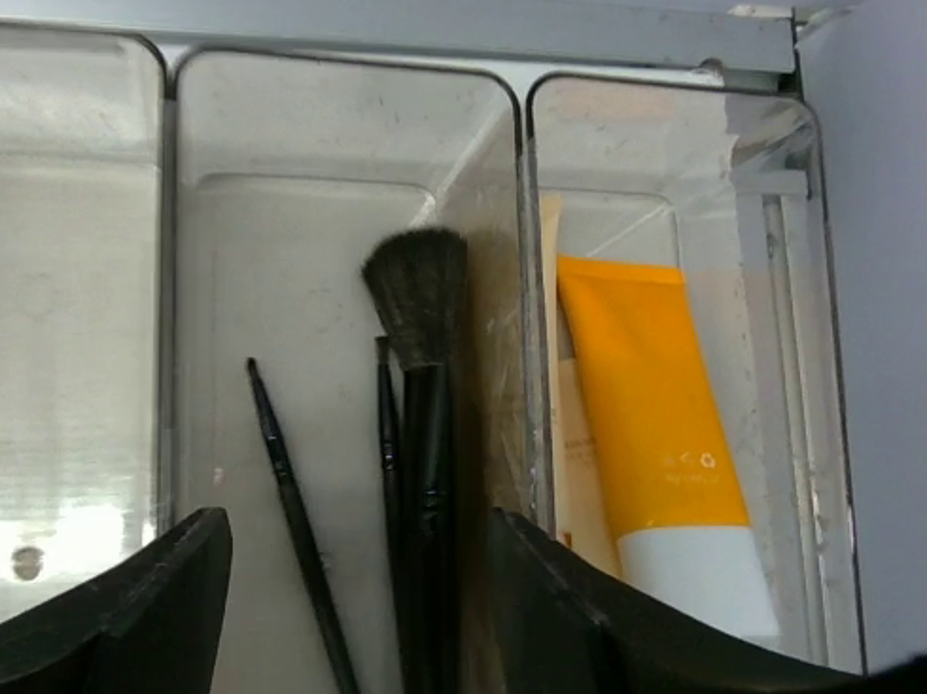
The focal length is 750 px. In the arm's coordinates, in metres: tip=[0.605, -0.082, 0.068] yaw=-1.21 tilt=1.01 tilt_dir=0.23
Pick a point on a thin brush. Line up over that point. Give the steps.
Thin brush: at (279, 456)
Where the gripper would land: (314, 524)
Offset right in the picture ≈ -0.010 m
Offset up in the picture ≈ 0.019 m
Picture right, in the arm's axes = (cos(yaw), sin(yaw)) = (cos(-1.21), sin(-1.21)) = (0.353, -0.936)
Picture up, in the arm's axes = (-sin(yaw), cos(yaw)) = (0.936, 0.353)
Move = offset right × picture right + offset up × picture up = -0.010 × (0.353, -0.936) + 0.019 × (0.936, 0.353) = (0.014, 0.016) m
New position = tip + move = (0.605, -0.082) + (0.014, 0.016) = (0.619, -0.066) m
Length of the move = √(0.014² + 0.016²) = 0.021 m
Lined up before the move (within 0.02 m)? 0.021 ≥ 0.02, so no
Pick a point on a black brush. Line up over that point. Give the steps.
Black brush: at (413, 273)
Where the gripper would land: (314, 524)
Offset right in the picture ≈ 0.026 m
Offset up in the picture ≈ 0.068 m
Picture right, in the arm's axes = (cos(yaw), sin(yaw)) = (cos(-1.21), sin(-1.21)) = (0.353, -0.936)
Picture up, in the arm's axes = (-sin(yaw), cos(yaw)) = (0.936, 0.353)
Move = offset right × picture right + offset up × picture up = 0.026 × (0.353, -0.936) + 0.068 × (0.936, 0.353) = (0.073, 0.000) m
New position = tip + move = (0.605, -0.082) + (0.073, 0.000) = (0.678, -0.082) m
Length of the move = √(0.073² + 0.000²) = 0.073 m
Lined up before the move (within 0.02 m)? 0.073 ≥ 0.02, so no
